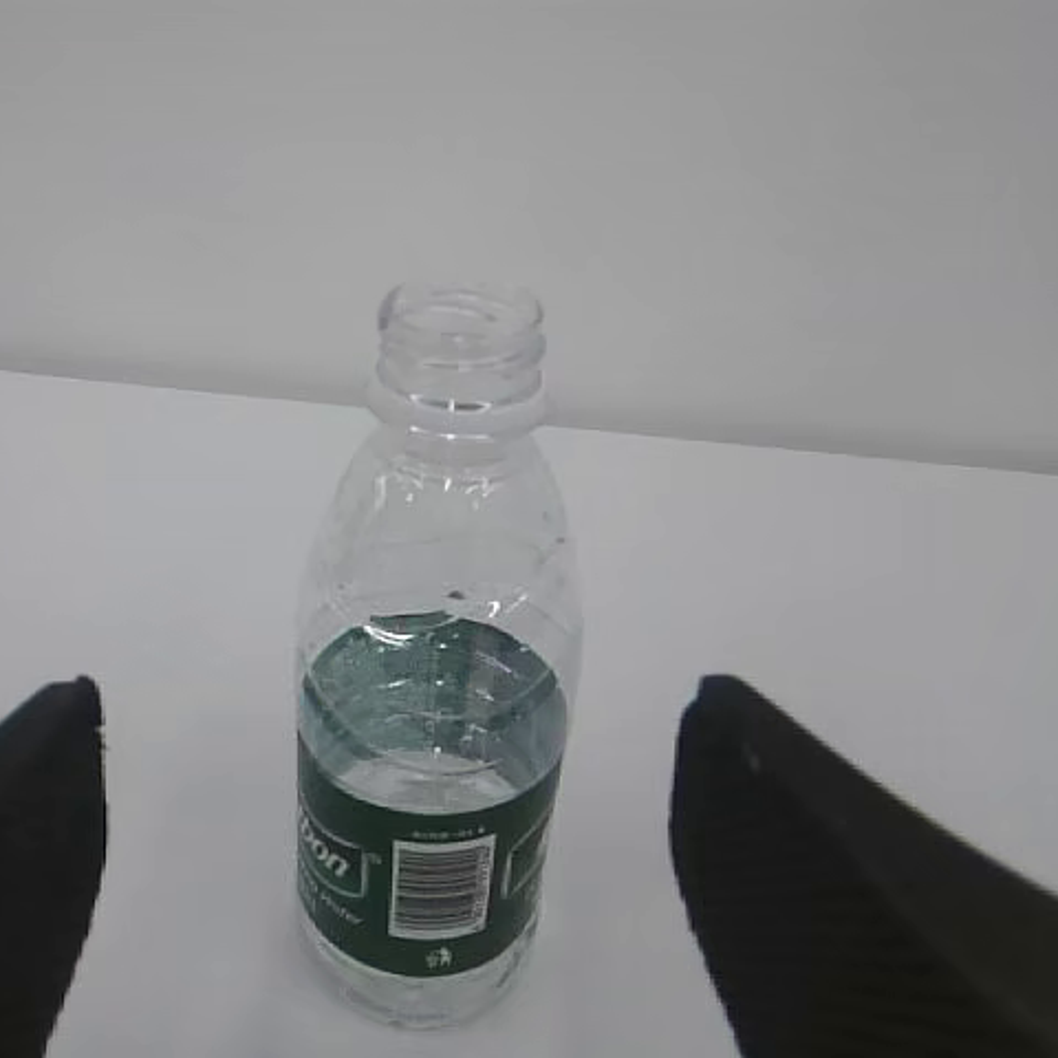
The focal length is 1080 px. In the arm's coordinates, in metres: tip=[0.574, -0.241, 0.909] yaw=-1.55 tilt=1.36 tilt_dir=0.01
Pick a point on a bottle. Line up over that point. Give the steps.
Bottle: pixel (439, 750)
Where the gripper would land: below the picture
Gap right in the picture ≈ 0.017 m
Gap up in the picture ≈ 0.057 m
Picture right, in the arm's axes = (cos(yaw), sin(yaw)) = (cos(-1.55), sin(-1.55)) = (0.021, -1.000)
Picture up, in the arm's axes = (-sin(yaw), cos(yaw)) = (1.000, 0.021)
Move = gap right · picture right + gap up · picture up = 0.017 · (0.021, -1.000) + 0.057 · (1.000, 0.021) = (0.057, -0.016) m
Goal = tip + move = (0.574, -0.241) + (0.057, -0.016) = (0.631, -0.257) m
Length of the move = √(0.057² + (-0.016)²) = 0.059 m
Already lined up (within 0.02 m)? 0.059 ≥ 0.02, so no
